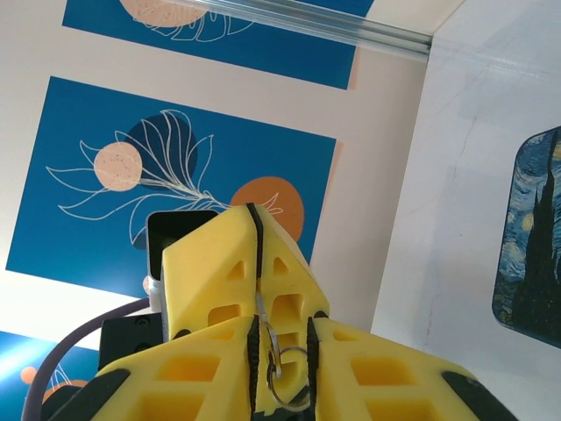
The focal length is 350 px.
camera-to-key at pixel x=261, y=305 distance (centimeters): 10.5
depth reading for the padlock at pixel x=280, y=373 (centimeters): 11.0
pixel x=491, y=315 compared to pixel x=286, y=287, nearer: pixel x=286, y=287
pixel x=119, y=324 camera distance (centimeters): 15.1
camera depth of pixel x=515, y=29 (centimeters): 40.4
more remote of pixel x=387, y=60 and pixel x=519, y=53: pixel x=387, y=60
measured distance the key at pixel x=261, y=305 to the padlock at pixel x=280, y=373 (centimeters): 2.4
